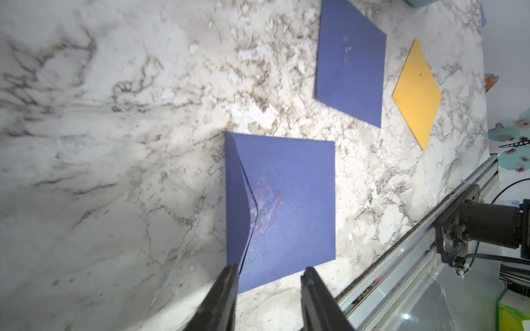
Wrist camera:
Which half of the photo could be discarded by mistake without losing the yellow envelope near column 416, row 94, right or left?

left

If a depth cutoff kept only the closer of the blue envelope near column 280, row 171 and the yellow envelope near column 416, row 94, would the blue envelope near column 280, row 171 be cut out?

no

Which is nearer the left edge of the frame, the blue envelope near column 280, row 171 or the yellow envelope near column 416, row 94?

the blue envelope

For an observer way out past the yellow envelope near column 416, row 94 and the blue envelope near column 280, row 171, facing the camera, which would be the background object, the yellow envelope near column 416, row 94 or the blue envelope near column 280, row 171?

the blue envelope

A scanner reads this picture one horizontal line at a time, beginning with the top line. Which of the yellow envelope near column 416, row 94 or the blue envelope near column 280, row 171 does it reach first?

the yellow envelope

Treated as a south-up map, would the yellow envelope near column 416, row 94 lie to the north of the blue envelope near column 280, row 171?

no

